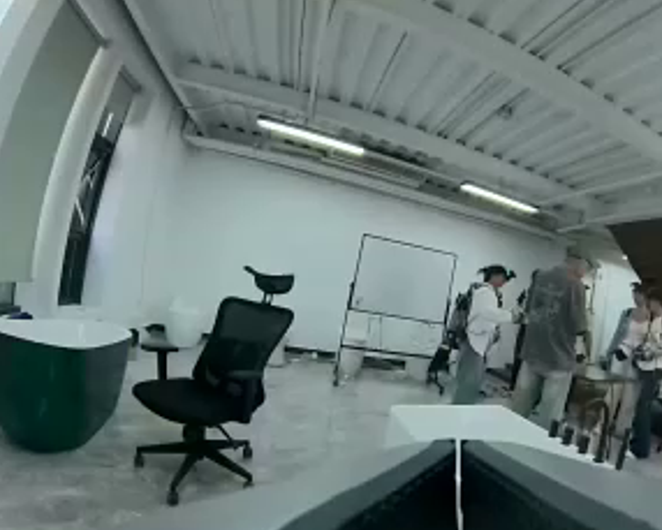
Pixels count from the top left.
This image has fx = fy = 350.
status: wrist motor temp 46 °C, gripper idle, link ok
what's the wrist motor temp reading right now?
The wrist motor is at 46 °C.
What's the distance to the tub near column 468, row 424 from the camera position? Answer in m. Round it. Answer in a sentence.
I'd estimate 1.6 m.
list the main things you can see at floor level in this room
There's a black office chair, a dark green tub with a white inside, a whiteboard on a stand, and a few people on the right.
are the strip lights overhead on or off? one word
on
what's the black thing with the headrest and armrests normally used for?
sitting on
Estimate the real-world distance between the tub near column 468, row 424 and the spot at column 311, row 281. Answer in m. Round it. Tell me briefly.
Straight line: 3.5 m.
